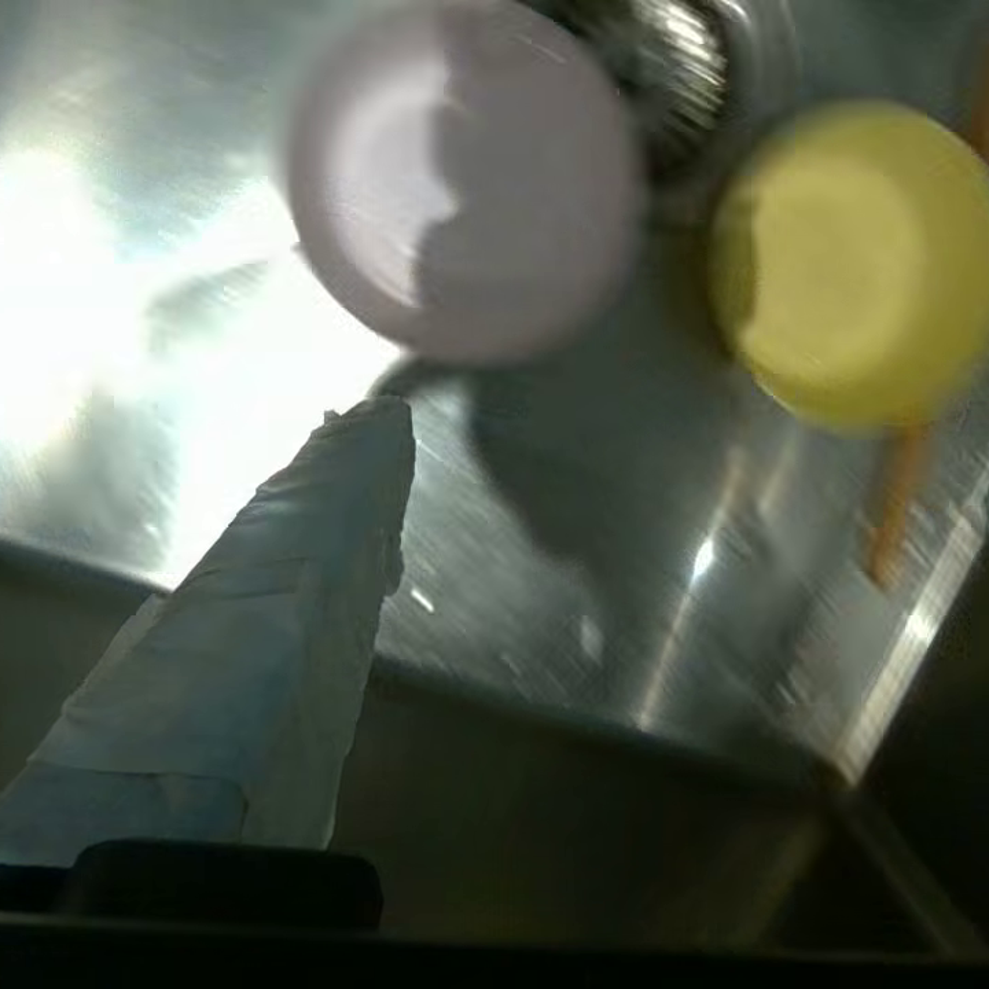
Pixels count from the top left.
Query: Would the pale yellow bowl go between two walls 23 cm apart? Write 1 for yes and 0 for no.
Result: 1
